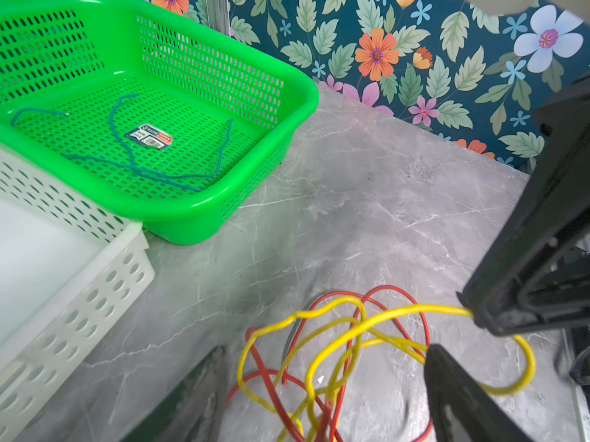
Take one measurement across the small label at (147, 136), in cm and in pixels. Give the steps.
Physical size ≈ 5.2 cm
Endpoints: (134, 129), (167, 146)
Apparent size = √((167 − 134)² + (146 − 129)²) = 37 px
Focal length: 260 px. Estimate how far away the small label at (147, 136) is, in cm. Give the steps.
Depth = focal length × physical size / apparent size = 260 × 5.2 / 37 = 36.5 cm
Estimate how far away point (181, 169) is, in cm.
33.2
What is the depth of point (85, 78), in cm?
38.5
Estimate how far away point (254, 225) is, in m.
0.308
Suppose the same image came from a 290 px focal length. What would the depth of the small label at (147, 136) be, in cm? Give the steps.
Depth = focal length × physical size / apparent size = 290 × 5.2 / 37 = 40.8 cm
